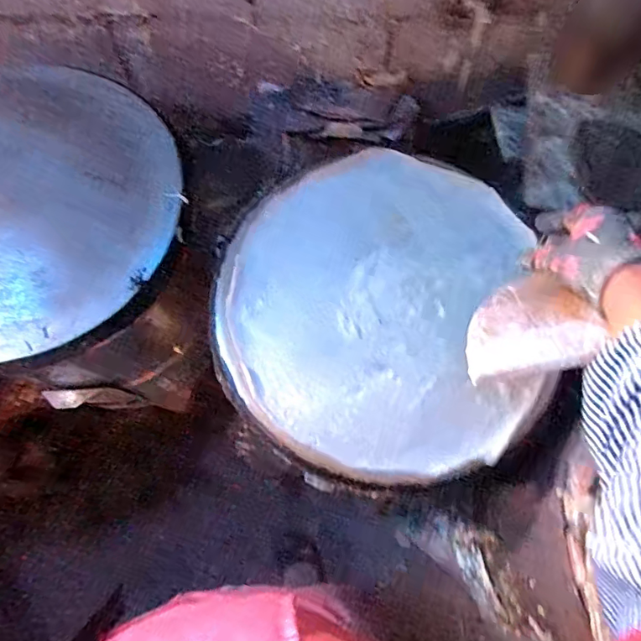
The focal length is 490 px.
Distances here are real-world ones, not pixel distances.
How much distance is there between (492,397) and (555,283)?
133 mm

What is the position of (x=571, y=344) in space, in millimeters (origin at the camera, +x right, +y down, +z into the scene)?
(214, 20, 414)

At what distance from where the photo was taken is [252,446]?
102.2 centimetres

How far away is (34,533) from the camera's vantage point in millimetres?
894

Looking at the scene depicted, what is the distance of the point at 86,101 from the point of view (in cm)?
57.1

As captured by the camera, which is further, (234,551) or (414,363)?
(234,551)

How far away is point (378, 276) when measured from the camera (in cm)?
52.0

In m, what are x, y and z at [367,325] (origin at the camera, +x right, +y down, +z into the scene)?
(0.049, 0.006, 0.501)

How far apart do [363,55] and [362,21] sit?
53mm

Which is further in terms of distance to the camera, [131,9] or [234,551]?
[234,551]

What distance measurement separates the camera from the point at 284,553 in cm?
101.9

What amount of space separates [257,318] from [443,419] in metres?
0.22

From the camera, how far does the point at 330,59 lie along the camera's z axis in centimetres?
72.9

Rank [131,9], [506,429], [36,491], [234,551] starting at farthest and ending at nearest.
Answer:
[234,551] → [36,491] → [131,9] → [506,429]

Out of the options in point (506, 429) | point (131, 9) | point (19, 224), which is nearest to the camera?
point (506, 429)

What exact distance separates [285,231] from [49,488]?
0.73 metres

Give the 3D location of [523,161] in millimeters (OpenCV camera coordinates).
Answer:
(264, -207, 633)

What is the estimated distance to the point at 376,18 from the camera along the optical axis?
0.67 m

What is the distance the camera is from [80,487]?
94.4cm

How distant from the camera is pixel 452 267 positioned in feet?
1.74

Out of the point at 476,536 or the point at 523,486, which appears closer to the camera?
the point at 523,486

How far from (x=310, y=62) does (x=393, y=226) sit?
347 millimetres

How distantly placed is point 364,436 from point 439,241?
232mm
